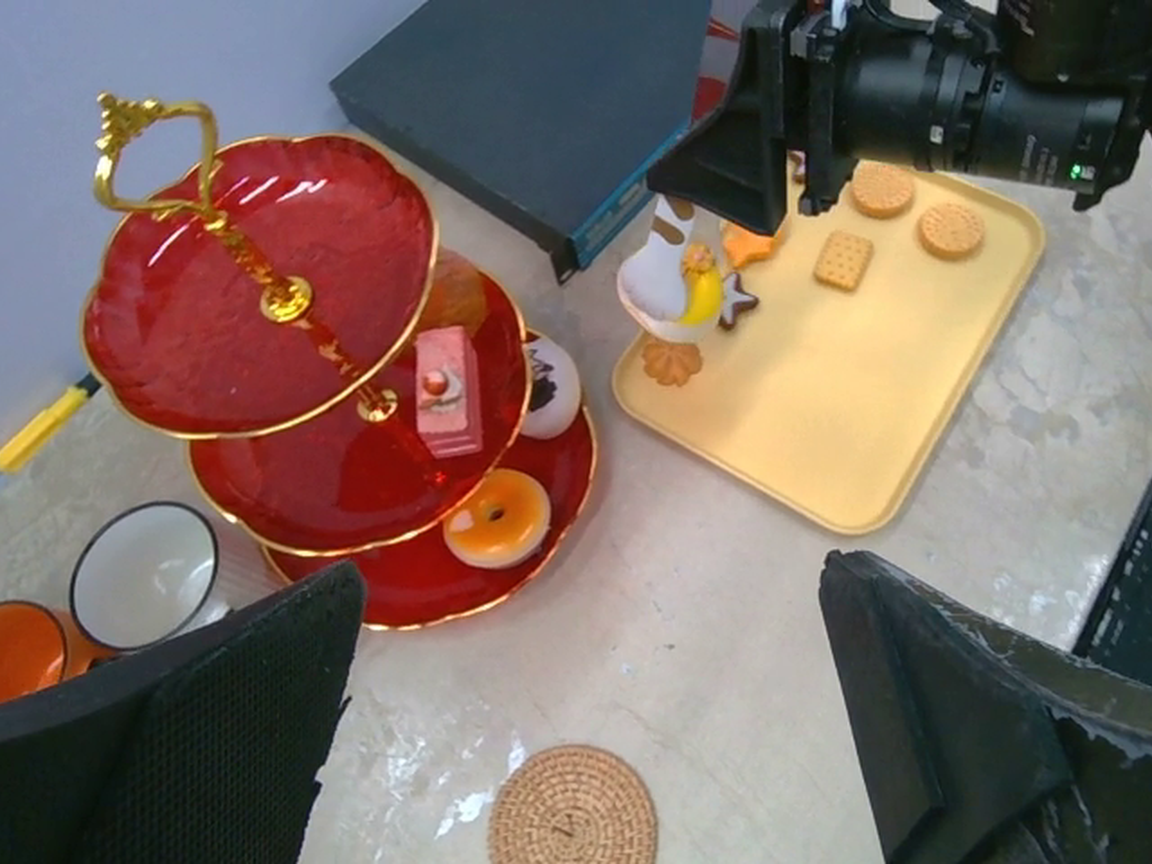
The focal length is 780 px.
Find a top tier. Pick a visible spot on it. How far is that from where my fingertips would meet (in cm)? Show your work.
Where the fingertips would meet: pixel (604, 570), depth ≈ 14.8 cm
Top tier: pixel (265, 278), depth ≈ 33.3 cm
Ahead = object depth − fingertip depth = 33.3 − 14.8 = 18.5 cm
Right of the fingertips ≈ -15.7 cm
Down from the fingertips ≈ -9.5 cm
Straight-line distance = √(ahead² + right² + down²) = √(18.5² + (-15.7)² + (-9.5)²) = 26.1 cm
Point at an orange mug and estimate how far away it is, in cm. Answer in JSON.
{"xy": [15, 647], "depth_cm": 45.9}
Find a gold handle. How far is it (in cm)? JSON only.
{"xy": [132, 116], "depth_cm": 24.6}
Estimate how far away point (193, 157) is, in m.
0.62
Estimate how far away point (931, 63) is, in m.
0.30
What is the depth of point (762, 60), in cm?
30.5
